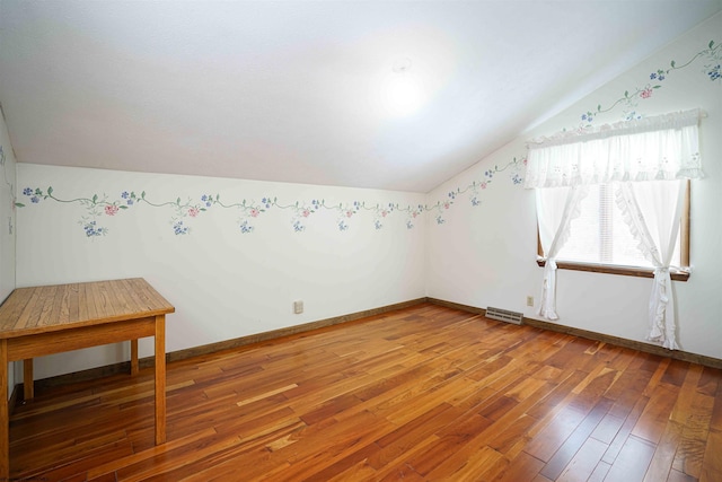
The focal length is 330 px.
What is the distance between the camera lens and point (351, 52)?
1.94 metres

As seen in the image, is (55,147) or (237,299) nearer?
(55,147)

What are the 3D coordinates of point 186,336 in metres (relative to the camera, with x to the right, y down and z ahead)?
(-1.41, 0.78, 2.70)

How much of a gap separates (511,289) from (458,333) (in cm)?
91

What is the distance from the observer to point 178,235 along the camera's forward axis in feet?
8.73

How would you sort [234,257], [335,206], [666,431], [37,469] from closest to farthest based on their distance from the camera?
[37,469] → [666,431] → [234,257] → [335,206]

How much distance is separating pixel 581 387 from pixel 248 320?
264 centimetres

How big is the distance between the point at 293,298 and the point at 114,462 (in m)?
1.90

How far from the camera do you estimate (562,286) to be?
3.37 m

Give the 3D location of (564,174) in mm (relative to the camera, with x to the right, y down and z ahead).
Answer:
(1985, -649, 3246)

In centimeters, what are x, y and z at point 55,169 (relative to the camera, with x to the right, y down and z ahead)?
(-203, -47, 221)

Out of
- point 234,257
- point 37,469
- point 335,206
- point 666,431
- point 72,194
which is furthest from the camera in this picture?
point 335,206

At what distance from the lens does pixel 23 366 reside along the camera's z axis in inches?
81.4

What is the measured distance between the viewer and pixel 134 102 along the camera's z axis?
189 centimetres

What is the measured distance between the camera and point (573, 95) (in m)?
3.10

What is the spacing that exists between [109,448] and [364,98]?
2493 mm

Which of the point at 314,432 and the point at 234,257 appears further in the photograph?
the point at 234,257

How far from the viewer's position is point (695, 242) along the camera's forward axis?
103 inches

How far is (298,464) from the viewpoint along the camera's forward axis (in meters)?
1.53

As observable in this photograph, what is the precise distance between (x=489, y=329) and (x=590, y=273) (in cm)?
109

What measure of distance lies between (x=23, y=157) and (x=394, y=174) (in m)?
2.97

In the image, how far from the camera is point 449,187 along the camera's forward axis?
14.1ft

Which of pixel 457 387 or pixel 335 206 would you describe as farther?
pixel 335 206
